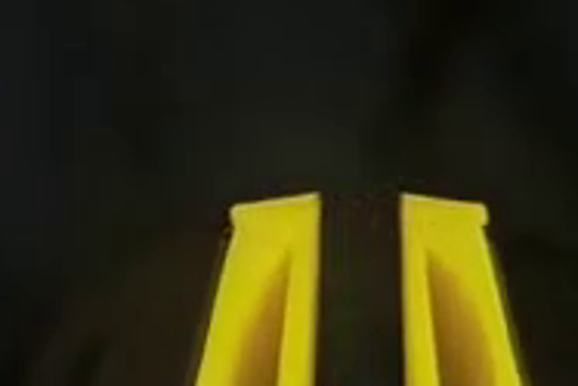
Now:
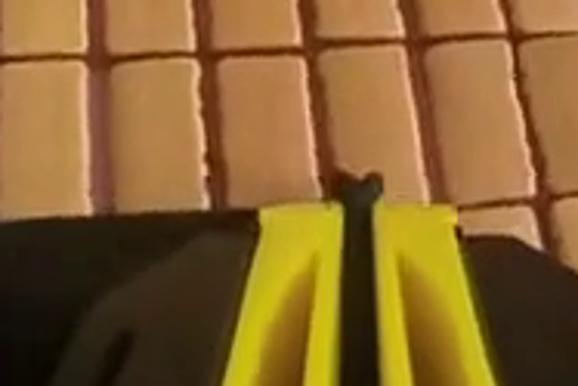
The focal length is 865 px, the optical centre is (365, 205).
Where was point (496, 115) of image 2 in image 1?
out of view
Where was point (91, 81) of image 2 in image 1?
out of view
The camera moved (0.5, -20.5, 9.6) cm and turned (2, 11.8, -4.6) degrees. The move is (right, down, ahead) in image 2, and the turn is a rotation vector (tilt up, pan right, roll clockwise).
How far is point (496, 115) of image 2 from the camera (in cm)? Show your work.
In image 1: out of view, so can't triangulate
Depth by eye ≈ 17.8 cm
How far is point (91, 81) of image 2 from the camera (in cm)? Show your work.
In image 1: out of view, so can't triangulate
Depth by eye ≈ 16.7 cm
